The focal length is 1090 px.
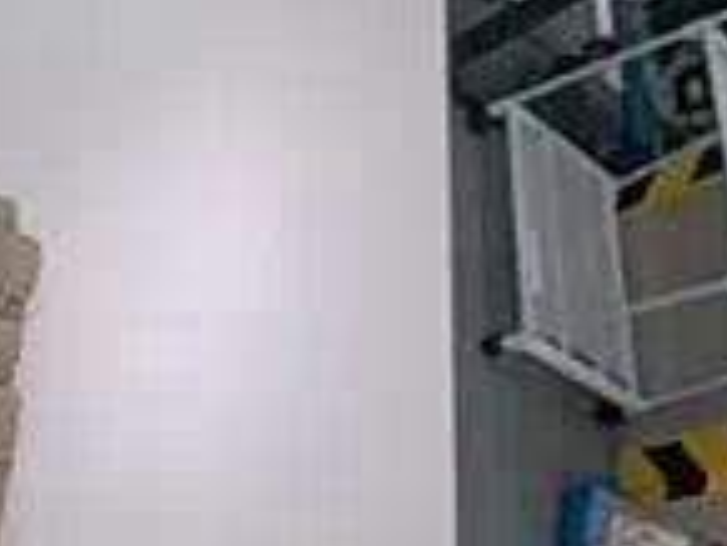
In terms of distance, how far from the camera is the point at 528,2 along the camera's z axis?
2.205 m

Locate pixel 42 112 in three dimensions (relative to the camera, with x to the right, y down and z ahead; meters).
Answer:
(-0.111, -0.055, 0.363)

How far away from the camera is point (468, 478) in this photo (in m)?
1.881

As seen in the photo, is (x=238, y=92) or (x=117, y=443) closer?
(x=117, y=443)

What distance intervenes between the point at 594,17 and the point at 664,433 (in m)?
1.135

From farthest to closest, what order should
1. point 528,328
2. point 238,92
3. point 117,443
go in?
point 528,328 → point 238,92 → point 117,443

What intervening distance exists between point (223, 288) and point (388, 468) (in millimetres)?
101

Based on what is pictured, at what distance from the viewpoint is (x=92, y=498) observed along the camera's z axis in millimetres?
332

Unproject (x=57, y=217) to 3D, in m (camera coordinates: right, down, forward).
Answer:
(-0.103, -0.018, 0.355)

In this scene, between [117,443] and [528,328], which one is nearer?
[117,443]

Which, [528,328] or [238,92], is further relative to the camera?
[528,328]

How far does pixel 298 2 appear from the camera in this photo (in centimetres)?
49.6

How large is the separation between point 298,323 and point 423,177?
12.8 cm

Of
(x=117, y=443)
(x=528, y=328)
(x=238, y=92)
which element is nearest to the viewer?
(x=117, y=443)

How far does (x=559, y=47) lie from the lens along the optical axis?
8.714ft

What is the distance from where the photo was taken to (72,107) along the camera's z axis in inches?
14.73

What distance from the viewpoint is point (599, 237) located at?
236.9 cm

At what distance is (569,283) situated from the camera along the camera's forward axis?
7.218 feet

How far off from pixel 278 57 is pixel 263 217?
0.082m

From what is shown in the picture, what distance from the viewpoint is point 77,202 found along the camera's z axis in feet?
1.191

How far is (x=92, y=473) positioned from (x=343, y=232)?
0.559 ft

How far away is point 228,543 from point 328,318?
10.9 cm

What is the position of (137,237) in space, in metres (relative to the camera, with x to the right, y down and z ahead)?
(-0.081, -0.012, 0.379)
